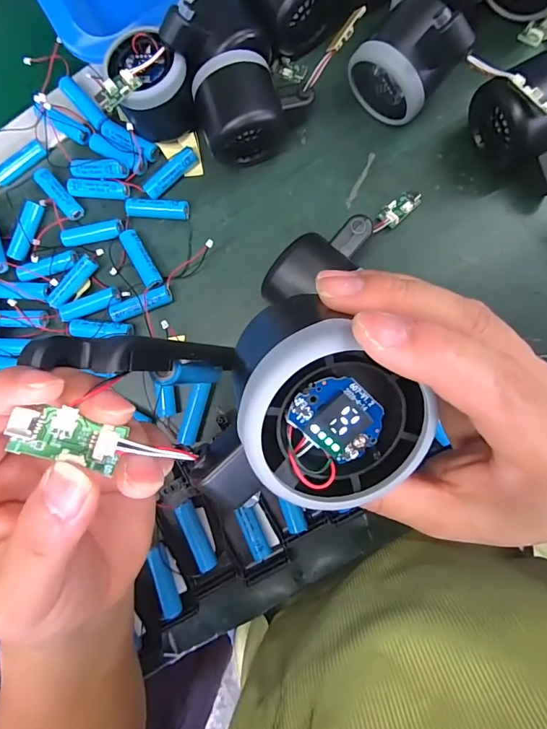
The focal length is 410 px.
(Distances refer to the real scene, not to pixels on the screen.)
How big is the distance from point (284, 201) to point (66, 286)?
18.6cm

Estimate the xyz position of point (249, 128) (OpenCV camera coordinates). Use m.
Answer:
(-0.017, -0.164, 0.274)

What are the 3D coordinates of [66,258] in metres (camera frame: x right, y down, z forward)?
(-0.167, -0.086, 0.322)

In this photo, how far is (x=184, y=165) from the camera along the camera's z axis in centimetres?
31.2

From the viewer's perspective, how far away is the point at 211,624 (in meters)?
0.319

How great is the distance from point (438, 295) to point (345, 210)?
8.39 inches

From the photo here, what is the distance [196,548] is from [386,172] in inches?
12.26

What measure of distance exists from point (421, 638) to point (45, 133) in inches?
16.92

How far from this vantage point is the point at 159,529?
1.058ft

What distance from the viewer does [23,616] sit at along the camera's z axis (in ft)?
0.411

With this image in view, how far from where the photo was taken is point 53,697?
0.193 metres

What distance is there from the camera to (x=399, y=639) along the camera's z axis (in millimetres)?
215

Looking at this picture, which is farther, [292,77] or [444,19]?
[292,77]

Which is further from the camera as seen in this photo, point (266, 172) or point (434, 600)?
point (266, 172)

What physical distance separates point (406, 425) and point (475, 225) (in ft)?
0.758

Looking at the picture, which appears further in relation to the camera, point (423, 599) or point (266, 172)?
point (266, 172)

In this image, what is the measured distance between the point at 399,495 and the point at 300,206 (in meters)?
0.236

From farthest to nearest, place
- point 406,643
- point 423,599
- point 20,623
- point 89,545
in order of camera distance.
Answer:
point 423,599 → point 406,643 → point 89,545 → point 20,623

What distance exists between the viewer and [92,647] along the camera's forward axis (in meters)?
0.188

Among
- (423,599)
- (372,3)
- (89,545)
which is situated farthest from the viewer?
(372,3)

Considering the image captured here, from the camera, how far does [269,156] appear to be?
311 millimetres

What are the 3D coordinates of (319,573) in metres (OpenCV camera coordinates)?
(0.032, 0.148, 0.311)

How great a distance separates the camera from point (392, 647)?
213mm
